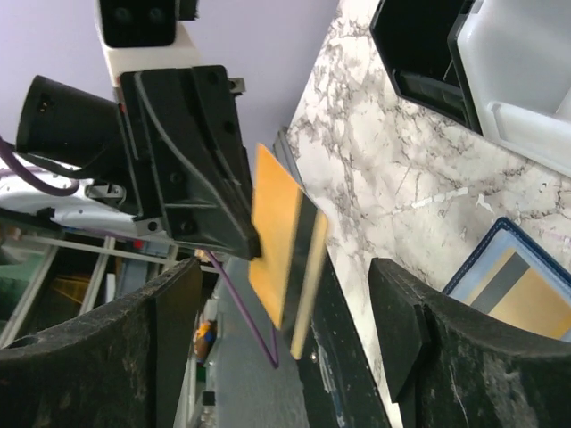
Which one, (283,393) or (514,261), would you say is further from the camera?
(283,393)

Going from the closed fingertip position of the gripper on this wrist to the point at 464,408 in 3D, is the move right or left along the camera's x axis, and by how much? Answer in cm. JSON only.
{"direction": "right", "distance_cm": 3.0}

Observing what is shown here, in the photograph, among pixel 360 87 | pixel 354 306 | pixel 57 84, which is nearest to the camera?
pixel 57 84

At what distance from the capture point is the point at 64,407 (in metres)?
0.063

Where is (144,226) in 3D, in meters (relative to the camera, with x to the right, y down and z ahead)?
(-0.086, 0.008, 0.241)

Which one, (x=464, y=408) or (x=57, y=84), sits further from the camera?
(x=57, y=84)

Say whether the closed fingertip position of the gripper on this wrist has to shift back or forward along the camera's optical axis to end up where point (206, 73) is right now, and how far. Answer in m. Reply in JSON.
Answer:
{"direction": "forward", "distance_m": 0.077}

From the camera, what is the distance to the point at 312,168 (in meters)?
0.570

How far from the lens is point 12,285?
2309 mm

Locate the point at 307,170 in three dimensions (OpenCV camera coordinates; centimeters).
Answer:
(3.4, -6.6, 59.1)

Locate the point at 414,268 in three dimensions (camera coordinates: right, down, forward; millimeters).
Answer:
(105, 45, 310)

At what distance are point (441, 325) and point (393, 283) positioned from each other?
0.033 meters

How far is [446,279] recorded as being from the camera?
0.897 ft

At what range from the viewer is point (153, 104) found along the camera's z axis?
0.211 meters

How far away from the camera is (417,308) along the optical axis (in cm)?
9.0

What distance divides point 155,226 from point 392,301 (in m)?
0.173

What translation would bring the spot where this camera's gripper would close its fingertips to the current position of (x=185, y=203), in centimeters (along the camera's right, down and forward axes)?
(-5.8, -2.5, 7.6)

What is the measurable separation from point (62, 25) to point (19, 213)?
1.053ft

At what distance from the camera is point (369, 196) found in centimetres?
40.1

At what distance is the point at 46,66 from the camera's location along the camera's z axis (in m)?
0.642

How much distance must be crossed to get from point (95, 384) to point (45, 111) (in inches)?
9.91

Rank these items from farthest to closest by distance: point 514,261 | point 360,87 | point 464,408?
point 360,87 > point 514,261 > point 464,408

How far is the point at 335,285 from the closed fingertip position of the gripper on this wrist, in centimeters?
29.0

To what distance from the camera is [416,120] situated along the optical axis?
0.351m

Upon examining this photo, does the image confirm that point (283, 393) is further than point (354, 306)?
Yes

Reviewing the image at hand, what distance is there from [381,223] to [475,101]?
0.571 ft

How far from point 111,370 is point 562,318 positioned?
20.1 centimetres
